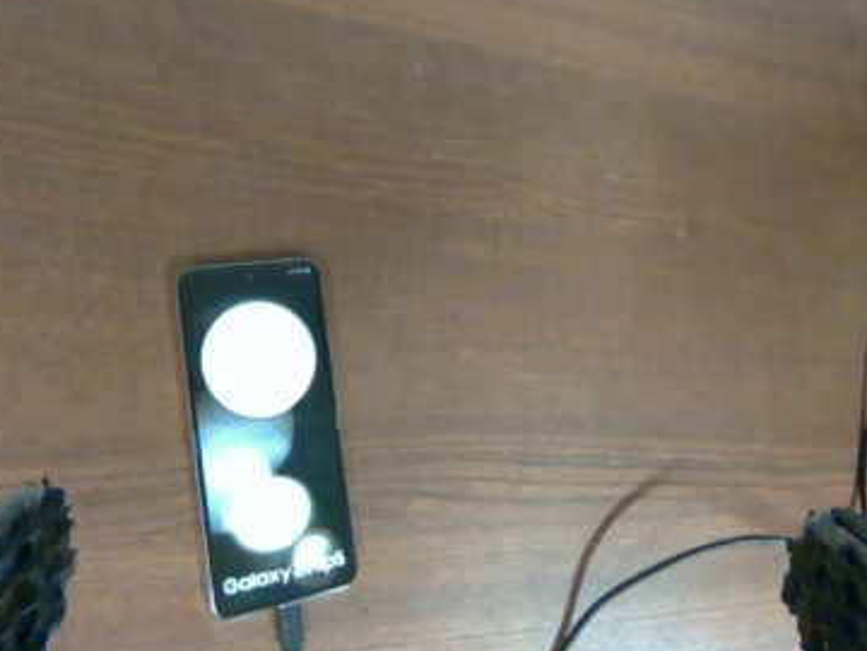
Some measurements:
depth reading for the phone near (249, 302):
39 centimetres
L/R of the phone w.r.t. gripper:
left
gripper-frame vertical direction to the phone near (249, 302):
down
